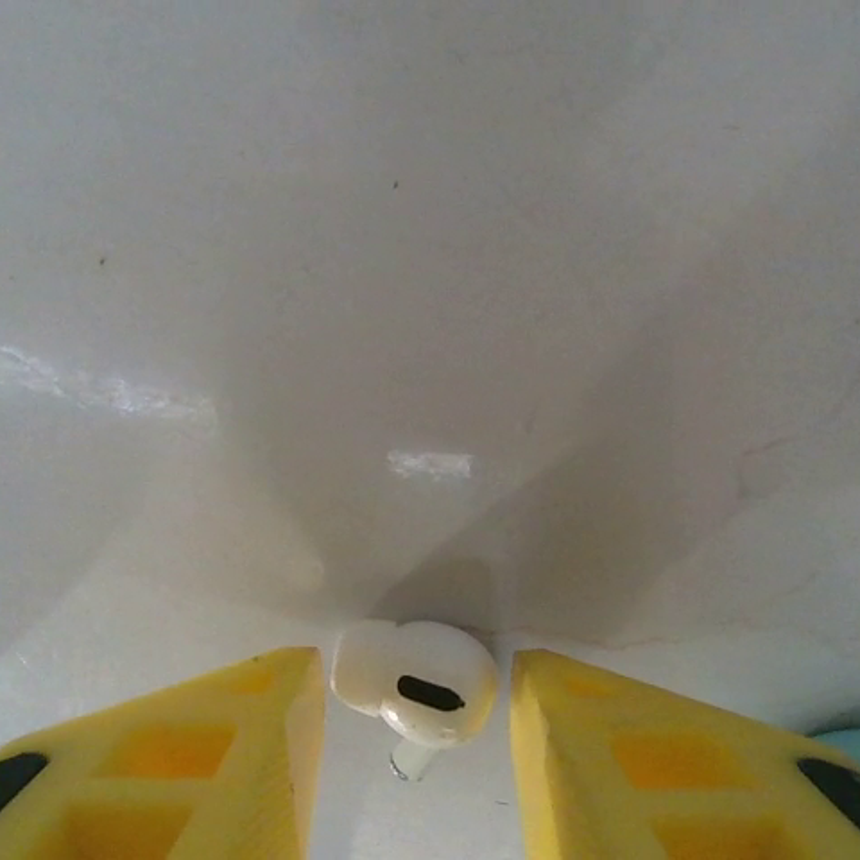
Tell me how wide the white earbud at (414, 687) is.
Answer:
approximately 1.7 cm
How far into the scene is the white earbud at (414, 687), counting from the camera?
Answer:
approximately 9.1 cm
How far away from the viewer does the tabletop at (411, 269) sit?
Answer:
approximately 7.2 cm
